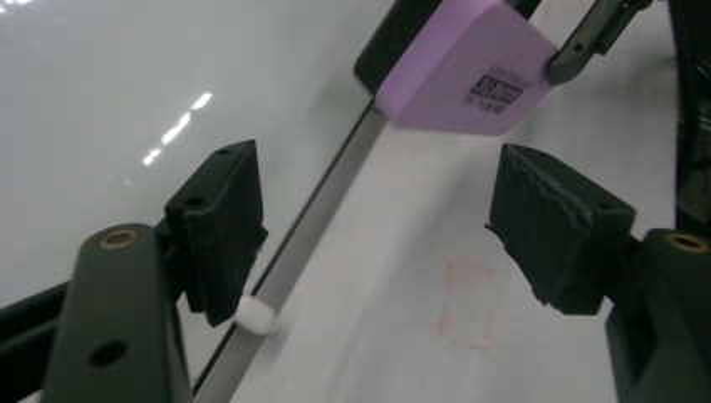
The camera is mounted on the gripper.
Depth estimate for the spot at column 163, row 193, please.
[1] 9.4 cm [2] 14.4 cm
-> [2]
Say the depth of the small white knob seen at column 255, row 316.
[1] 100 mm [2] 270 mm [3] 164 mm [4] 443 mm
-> [3]
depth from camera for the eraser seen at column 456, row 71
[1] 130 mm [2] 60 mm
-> [1]
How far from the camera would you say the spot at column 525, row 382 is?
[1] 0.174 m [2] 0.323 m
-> [1]
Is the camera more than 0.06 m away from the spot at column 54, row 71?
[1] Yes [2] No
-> [1]
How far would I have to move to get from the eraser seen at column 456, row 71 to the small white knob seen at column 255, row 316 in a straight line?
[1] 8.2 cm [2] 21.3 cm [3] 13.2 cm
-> [3]
